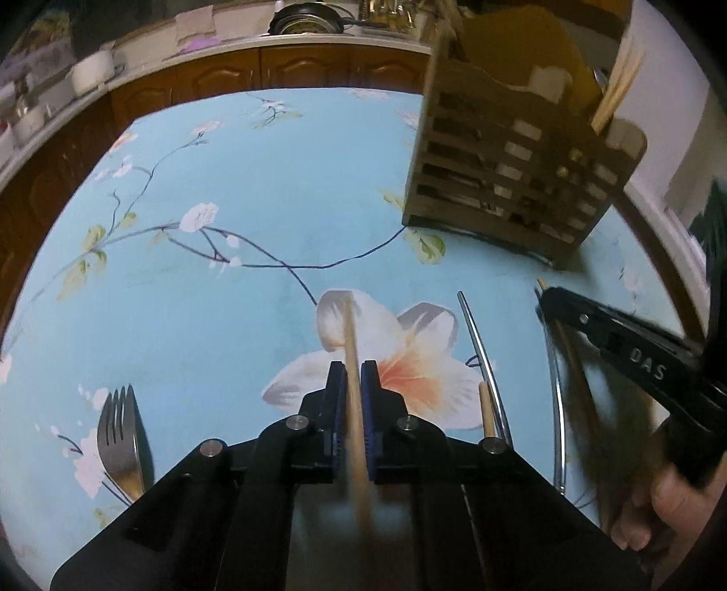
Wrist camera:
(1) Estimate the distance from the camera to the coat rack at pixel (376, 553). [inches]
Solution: not in view
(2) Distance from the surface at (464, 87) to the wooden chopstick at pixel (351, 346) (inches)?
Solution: 5.7
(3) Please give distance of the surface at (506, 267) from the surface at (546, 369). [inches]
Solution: 3.0
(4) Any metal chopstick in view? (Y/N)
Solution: Y
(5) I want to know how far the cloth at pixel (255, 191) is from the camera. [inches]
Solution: 7.6
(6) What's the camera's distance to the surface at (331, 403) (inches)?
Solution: 3.6
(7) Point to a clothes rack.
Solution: clothes rack not found
